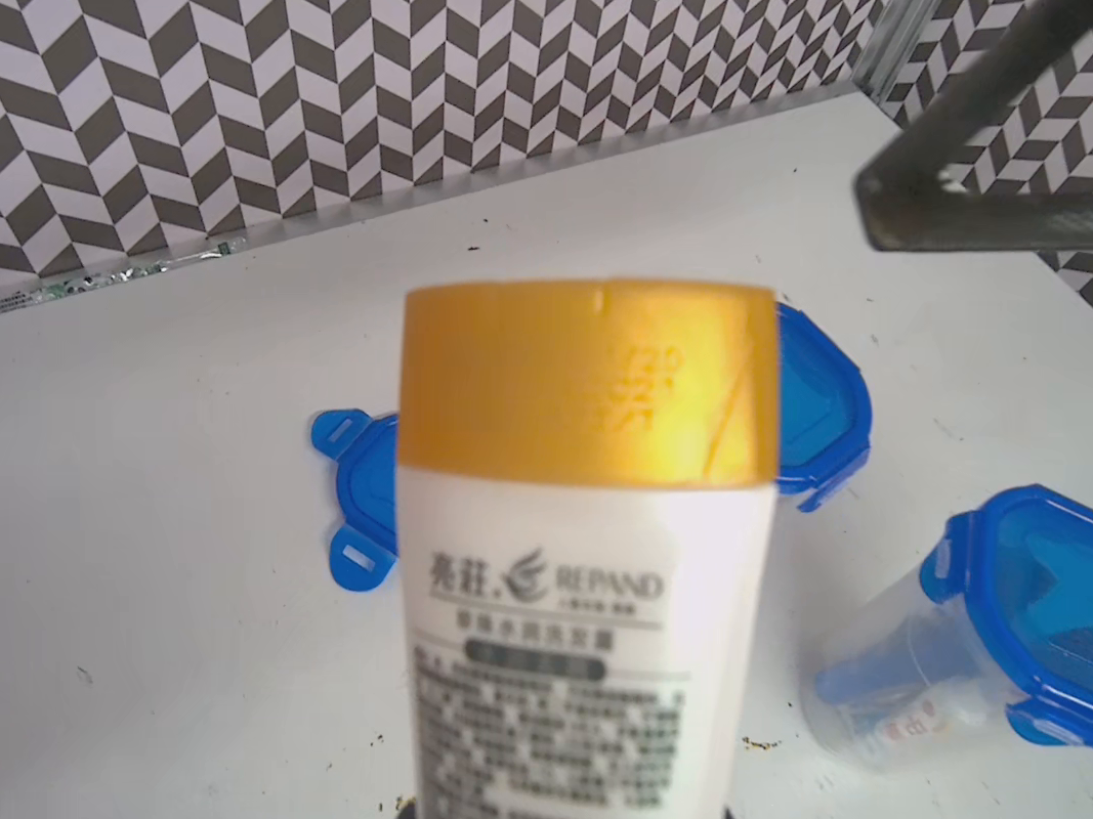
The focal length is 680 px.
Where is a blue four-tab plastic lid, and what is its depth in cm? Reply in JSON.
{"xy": [825, 393], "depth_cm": 27.2}
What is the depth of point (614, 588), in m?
0.068
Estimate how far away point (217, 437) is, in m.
0.382
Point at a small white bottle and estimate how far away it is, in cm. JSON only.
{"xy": [586, 397], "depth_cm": 6.7}
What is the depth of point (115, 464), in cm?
36.5
